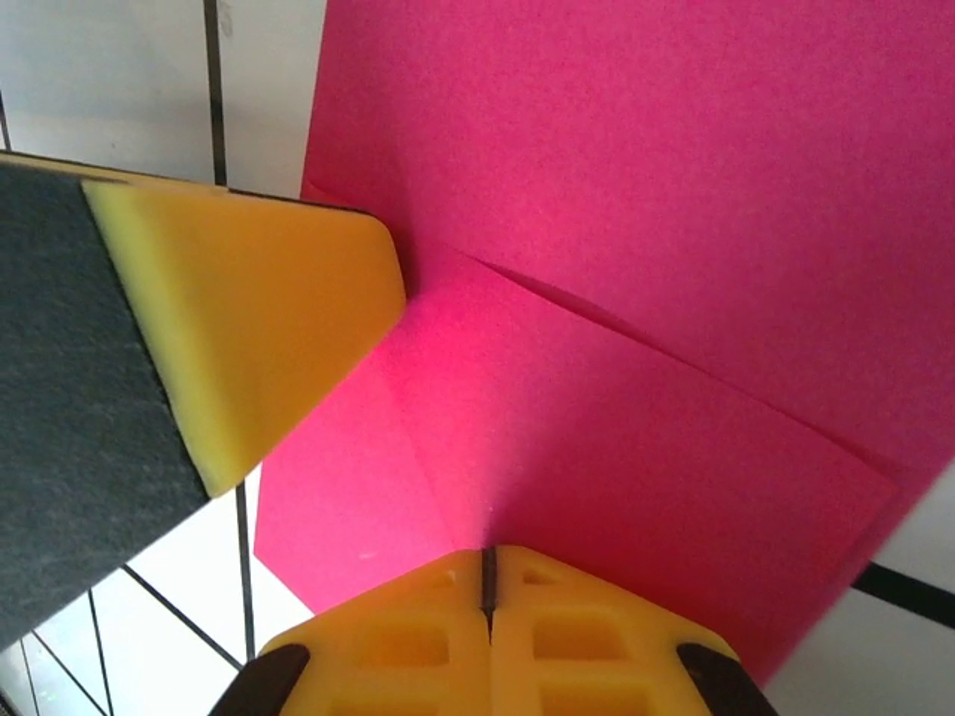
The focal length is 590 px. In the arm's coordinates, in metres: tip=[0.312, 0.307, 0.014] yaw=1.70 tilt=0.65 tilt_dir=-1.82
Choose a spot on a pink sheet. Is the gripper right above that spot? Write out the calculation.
Pink sheet: pixel (714, 178)
Where the gripper would land: (501, 572)
Offset right in the image ≈ 0.030 m
Offset up in the image ≈ 0.059 m
Image right, in the arm's axes = (cos(yaw), sin(yaw)) = (cos(1.70), sin(1.70)) = (-0.129, 0.992)
Image up, in the arm's axes = (-sin(yaw), cos(yaw)) = (-0.992, -0.129)
Move = offset right · image right + offset up · image up = 0.030 · (-0.129, 0.992) + 0.059 · (-0.992, -0.129) = (-0.062, 0.022) m
New position = tip + move = (0.312, 0.307) + (-0.062, 0.022) = (0.250, 0.329) m
Length of the move = √((-0.062)² + 0.022²) = 0.066 m
Lined up (within 0.02 m)? 0.066 ≥ 0.02, so no
